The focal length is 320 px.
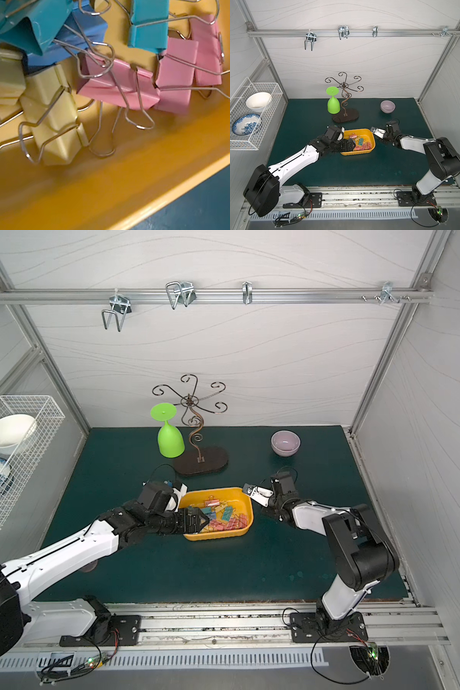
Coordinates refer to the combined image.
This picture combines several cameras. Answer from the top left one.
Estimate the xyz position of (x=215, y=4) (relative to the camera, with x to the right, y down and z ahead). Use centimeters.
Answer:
(8.2, -8.4, 24.5)

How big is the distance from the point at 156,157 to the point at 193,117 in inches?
2.19

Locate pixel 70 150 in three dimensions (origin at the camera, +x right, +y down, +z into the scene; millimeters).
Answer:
(-24, 18, 190)

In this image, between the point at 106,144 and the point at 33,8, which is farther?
the point at 106,144

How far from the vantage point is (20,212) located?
182 millimetres

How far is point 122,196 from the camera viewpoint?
0.549 ft

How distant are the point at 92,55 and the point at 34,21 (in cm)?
4.8

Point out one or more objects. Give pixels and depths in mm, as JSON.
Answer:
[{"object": "pastel binder clips", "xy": [48, 35], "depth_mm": 162}]

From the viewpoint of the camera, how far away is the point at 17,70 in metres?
0.17

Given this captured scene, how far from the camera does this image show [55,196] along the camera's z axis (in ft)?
0.61

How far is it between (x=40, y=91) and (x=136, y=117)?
7.0cm

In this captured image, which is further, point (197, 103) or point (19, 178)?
point (197, 103)

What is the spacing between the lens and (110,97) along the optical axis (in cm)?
20.1

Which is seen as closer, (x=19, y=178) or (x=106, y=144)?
(x=19, y=178)

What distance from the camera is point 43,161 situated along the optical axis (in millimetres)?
194

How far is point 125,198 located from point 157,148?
5.5cm

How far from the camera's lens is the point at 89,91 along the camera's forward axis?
0.20 m

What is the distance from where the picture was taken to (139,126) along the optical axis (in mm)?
221
